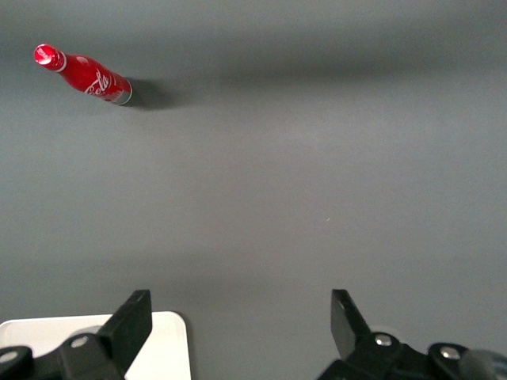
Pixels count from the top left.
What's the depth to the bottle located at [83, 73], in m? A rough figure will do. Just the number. 0.44
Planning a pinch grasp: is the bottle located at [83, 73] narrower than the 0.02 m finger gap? Nope.
